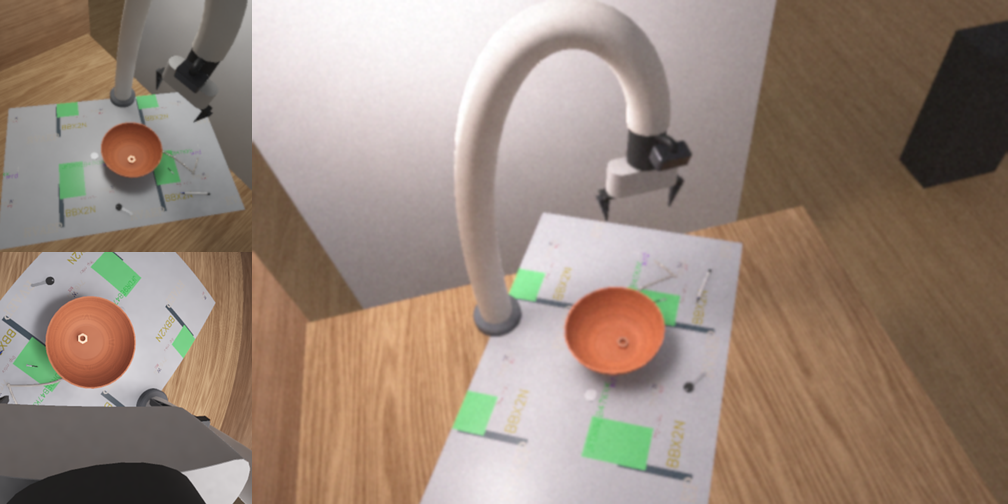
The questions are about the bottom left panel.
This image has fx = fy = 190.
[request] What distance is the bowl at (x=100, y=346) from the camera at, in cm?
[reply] Approximately 41.9 cm
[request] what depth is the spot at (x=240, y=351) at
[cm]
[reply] Approximately 63.6 cm
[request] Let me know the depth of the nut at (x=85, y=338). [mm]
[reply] Approximately 392 mm
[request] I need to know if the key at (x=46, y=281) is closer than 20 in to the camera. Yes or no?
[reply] Yes
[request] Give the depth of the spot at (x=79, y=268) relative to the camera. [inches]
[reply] Approximately 14.6 in
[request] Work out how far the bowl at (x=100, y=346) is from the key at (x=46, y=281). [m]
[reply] Approximately 0.183 m
